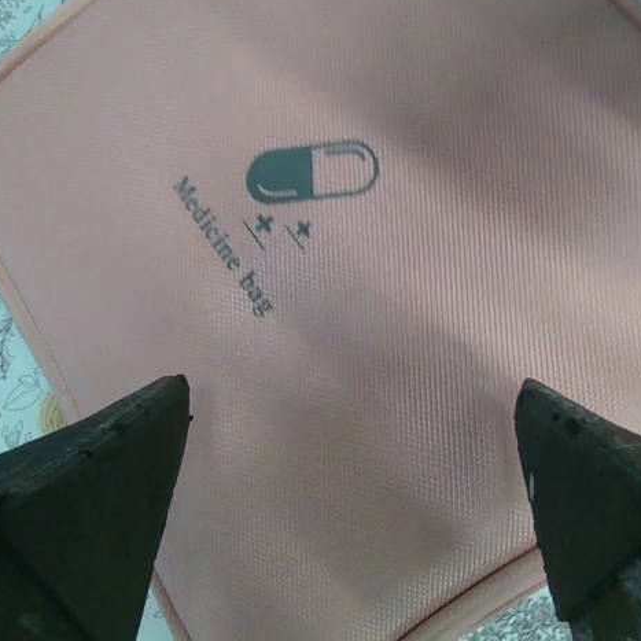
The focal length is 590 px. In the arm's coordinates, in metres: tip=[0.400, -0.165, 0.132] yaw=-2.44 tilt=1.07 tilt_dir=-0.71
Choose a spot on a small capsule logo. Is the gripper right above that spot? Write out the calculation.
Small capsule logo: at (325, 170)
Where the gripper would land: (365, 395)
Gap right in the image ≈ -0.011 m
Gap up in the image ≈ 0.067 m
Image right, in the arm's axes = (cos(yaw), sin(yaw)) = (cos(-2.44), sin(-2.44)) = (-0.764, -0.645)
Image up, in the arm's axes = (-sin(yaw), cos(yaw)) = (0.645, -0.764)
Move = gap right × image right + gap up × image up = -0.011 × (-0.764, -0.645) + 0.067 × (0.645, -0.764) = (0.052, -0.044) m
New position = tip + move = (0.400, -0.165) + (0.052, -0.044) = (0.452, -0.209) m
Length of the move = √(0.052² + (-0.044)²) = 0.068 m
Lined up (within 0.02 m)? 0.068 ≥ 0.02, so no
